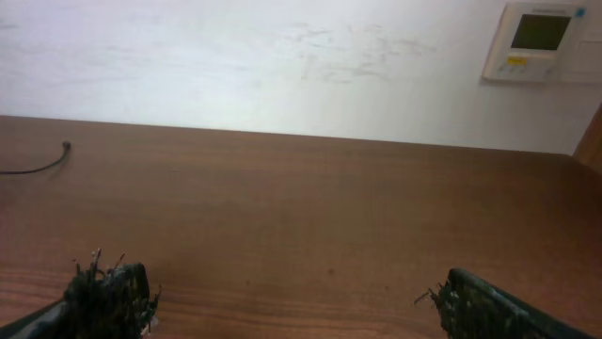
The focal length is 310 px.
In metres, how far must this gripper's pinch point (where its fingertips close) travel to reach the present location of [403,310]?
0.234

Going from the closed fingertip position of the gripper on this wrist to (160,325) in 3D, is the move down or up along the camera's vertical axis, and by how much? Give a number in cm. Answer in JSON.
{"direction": "down", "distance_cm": 9.8}

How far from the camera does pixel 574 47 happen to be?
0.521 meters

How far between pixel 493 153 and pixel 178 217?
0.591 metres

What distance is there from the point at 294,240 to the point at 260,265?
0.177 ft

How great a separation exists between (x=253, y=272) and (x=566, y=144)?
685 millimetres

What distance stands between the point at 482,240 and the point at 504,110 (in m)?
0.340

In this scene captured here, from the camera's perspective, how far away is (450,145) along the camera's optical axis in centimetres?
62.9

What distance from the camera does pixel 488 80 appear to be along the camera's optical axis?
0.562 meters

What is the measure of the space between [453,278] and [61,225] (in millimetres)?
418

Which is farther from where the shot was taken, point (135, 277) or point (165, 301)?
point (165, 301)

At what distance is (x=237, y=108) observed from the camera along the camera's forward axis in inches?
23.87

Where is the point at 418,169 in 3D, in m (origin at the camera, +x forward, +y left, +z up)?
(0.529, -0.208, -0.001)

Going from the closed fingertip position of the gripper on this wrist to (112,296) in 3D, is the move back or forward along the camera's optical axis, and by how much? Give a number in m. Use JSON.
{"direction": "back", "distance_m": 0.019}

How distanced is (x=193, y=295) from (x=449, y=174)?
439mm

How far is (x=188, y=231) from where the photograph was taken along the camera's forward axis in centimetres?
35.8

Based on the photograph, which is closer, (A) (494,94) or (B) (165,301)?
(B) (165,301)

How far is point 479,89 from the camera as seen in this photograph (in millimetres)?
571

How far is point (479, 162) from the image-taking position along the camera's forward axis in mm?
566

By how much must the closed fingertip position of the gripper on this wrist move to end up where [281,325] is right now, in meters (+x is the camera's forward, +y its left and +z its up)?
(0.169, 0.014, -0.101)

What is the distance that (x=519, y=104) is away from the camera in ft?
1.909

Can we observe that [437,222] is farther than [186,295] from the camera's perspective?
Yes

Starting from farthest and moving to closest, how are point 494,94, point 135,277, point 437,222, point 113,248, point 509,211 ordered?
point 494,94 > point 509,211 > point 437,222 > point 113,248 > point 135,277

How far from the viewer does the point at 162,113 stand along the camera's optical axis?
24.21 inches

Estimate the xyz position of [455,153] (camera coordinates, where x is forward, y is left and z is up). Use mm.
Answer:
(593, -307, 29)

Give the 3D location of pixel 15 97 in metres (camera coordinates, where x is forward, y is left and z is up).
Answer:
(0.607, 0.567, 0.143)

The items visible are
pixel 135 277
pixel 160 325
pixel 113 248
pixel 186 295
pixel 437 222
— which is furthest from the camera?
pixel 437 222
